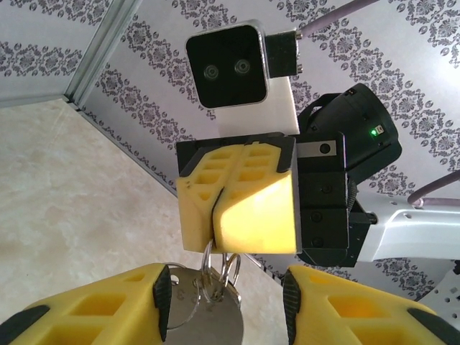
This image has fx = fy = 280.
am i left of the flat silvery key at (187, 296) No.
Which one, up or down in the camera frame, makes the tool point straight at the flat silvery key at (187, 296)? Down, as the camera sees it.
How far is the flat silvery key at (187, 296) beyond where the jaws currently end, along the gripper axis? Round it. Looks like 0.01 m.
